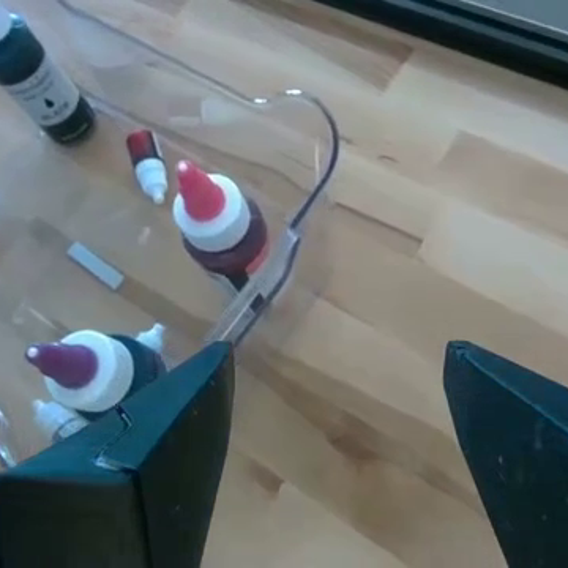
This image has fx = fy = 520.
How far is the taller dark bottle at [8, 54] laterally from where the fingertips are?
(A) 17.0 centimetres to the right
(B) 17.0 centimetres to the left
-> B
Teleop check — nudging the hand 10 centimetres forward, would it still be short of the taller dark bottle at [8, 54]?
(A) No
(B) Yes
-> B
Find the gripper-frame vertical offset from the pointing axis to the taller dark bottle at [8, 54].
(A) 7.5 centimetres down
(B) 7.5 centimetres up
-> B
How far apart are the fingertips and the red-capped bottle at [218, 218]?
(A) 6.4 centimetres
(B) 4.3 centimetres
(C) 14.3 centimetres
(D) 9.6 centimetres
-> D
